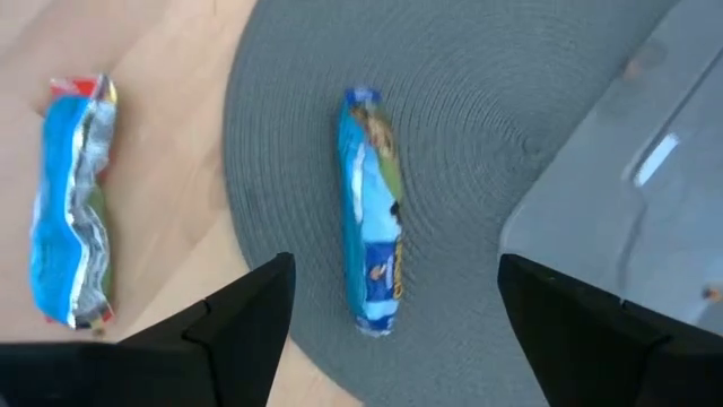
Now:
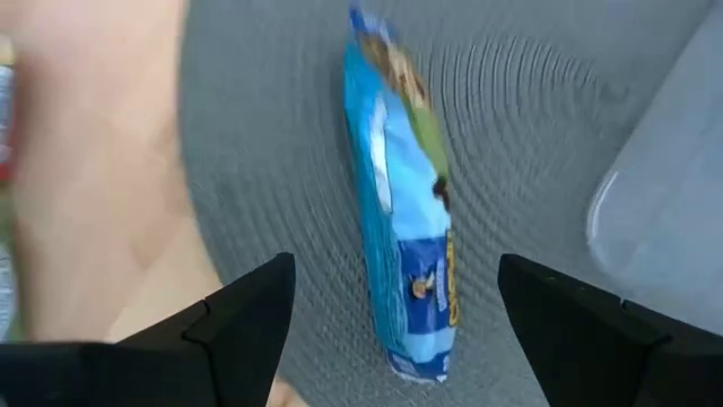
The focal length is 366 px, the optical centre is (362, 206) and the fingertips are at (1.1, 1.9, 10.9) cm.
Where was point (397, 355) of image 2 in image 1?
[359, 315]
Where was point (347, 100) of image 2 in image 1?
[338, 146]
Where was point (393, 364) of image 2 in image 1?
[356, 321]
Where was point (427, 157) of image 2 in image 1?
[388, 189]
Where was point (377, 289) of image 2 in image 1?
[349, 272]
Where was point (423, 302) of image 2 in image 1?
[376, 282]
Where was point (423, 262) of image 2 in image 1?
[379, 257]
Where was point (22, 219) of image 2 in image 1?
[111, 206]
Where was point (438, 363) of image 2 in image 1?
[384, 322]
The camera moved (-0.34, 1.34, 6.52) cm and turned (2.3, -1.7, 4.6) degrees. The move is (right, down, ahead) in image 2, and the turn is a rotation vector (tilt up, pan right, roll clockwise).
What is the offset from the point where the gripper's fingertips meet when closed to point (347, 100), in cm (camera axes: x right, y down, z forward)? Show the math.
Match in image 1: (338, 146)
Lens distortion: small
Corrected for the turn = (338, 146) rotated by (-2.3, 1.7, -4.6) degrees = (345, 163)
Shift in y = 163 - 100 = 63 px
Pixels from centre = 163 - 206 = -43 px
Depth = (focal length × move down - pixels from centre × move ahead) / shift = (366 × 1.34 - (-43) × 6.52) / 63 = (490.44 - (-280.36)) / 63 = 770.8 / 63 = 12.2 cm
Right of the camera = (x - centre x) × depth / focal length = (347 - 362) × 12.2 / 366 = -0.5 cm
Down from the camera = (y - centre y) × depth / focal length = (100 - 206) × 12.2 / 366 = -3.5 cm
Offset = (right, down, depth) - fingertips = (-0.5, -3.5, 12.2) - (1.1, 1.9, 10.9) = (-1.6, -5.4, 1.3) cm
Between the fingers? no
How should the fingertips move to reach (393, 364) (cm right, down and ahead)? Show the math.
Match in image 1: (356, 321)
Lens distortion: small
Corrected for the turn = (356, 321) rotated by (-2.3, 1.7, -4.6) degrees = (377, 337)
Shift in y = 337 - 364 = -27 px
Pixels from centre = 337 - 206 = 131 px
Depth = (focal length × move down - pixels from centre × move ahead) / shift = (366 × 1.34 - 131 × 6.52) / (-27) = (490.44 - 854.12) / (-27) = -363.68 / (-27) = 13.5 cm
Right of the camera = (x - centre x) × depth / focal length = (393 - 362) × 13.5 / 366 = 1.1 cm
Down from the camera = (y - centre y) × depth / focal length = (364 - 206) × 13.5 / 366 = 5.8 cm
Offset = (right, down, depth) - fingertips = (1.1, 5.8, 13.5) - (1.1, 1.9, 10.9) = (0.0, 3.9, 2.6) cm
Between the fingers? no
